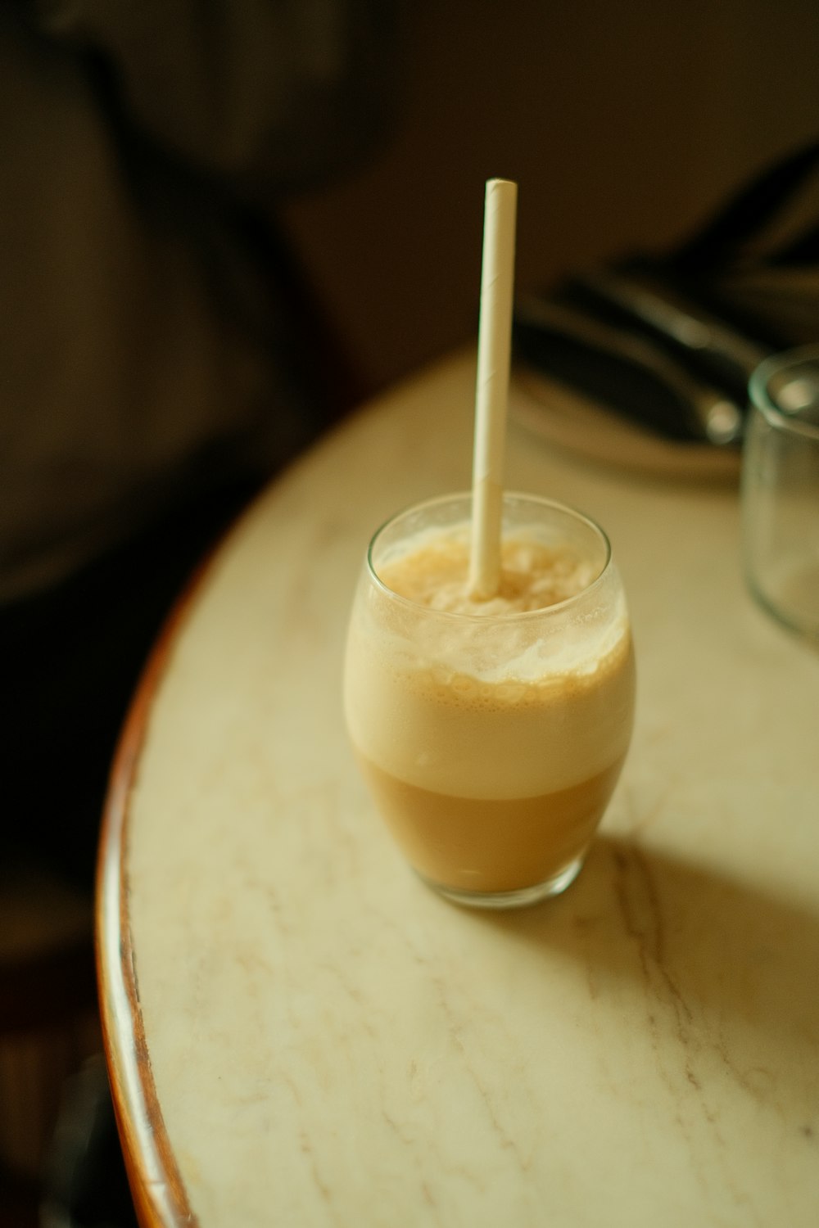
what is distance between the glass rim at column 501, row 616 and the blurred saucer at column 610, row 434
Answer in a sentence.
The distance is about 29.1cm.
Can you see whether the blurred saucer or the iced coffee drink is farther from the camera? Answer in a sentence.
I'd go with the blurred saucer.
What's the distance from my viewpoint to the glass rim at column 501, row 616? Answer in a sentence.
The glass rim at column 501, row 616 sits about 41.0cm away.
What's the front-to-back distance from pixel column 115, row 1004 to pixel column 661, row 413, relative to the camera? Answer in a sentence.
Pixel column 661, row 413 sits 25.7cm further back.
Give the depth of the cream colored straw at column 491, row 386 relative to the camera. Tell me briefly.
41.6cm, roughly.
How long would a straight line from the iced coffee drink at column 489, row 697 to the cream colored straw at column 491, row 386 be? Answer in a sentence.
It's about 7.9cm.
